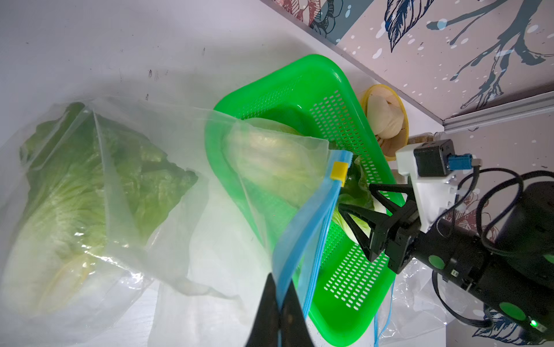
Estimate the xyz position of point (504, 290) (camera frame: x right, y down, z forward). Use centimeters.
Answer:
(21.2, 10.5, 18.0)

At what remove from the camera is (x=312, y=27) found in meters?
0.47

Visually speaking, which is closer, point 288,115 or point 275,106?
point 275,106

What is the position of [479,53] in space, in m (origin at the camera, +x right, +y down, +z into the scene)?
(0.519, -0.278, 0.494)

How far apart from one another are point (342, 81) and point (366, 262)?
0.32 m

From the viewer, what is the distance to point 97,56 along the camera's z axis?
0.25 metres

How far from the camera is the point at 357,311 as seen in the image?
1.025ft

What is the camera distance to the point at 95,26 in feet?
0.84

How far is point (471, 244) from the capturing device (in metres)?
0.21

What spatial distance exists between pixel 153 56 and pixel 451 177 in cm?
40.6

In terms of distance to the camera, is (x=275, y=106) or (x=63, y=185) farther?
(x=275, y=106)

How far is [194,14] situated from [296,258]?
1.271 ft

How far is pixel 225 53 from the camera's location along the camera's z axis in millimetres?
339

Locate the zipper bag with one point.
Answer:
(179,168)

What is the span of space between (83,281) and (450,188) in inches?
16.77

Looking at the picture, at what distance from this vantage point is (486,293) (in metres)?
0.19

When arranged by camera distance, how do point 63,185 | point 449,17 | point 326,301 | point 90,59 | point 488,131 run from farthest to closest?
1. point 488,131
2. point 449,17
3. point 326,301
4. point 90,59
5. point 63,185

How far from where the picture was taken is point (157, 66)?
11.25 inches
